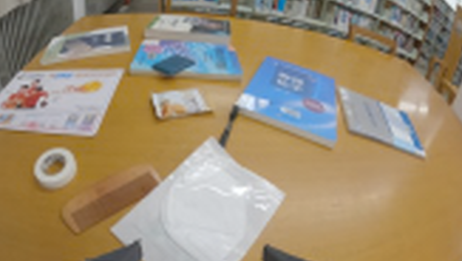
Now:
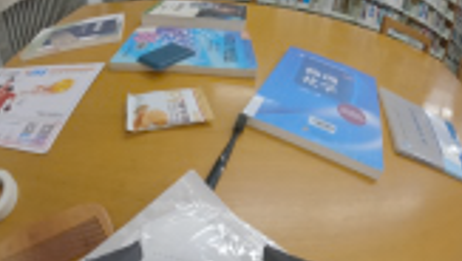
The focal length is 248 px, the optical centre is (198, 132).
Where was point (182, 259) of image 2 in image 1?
[211, 190]
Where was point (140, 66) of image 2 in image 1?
[154, 72]
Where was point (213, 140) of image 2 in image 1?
[217, 123]
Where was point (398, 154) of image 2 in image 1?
[349, 132]
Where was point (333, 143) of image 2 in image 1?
[298, 124]
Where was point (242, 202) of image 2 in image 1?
[241, 159]
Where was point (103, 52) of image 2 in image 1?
[120, 60]
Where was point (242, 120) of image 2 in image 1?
[235, 110]
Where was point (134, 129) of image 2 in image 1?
[162, 116]
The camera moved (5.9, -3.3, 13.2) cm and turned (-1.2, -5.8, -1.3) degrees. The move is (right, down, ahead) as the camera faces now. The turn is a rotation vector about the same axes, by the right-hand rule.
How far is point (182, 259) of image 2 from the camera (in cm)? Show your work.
Same point in image 1: (211, 190)
Lens distortion: too large to triangulate
Depth by eye ≈ 18.0 cm
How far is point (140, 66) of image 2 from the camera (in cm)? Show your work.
Same point in image 1: (154, 72)
Lens distortion: small
Without the rotation = (154, 72) rotated by (1.2, 5.8, 1.3) degrees = (181, 67)
Disparity in x = 181 − 140 = 41 px
Pixels from centre = 181 − 198 = -17 px
Depth = (focal length × move right − pixels from centre × move ahead) / disparity = (248 × 5.9 − (-17) × 13.2) / 41 = (1463.2 − (-224.4)) / 41 = 1687.6 / 41 = 41.2 cm
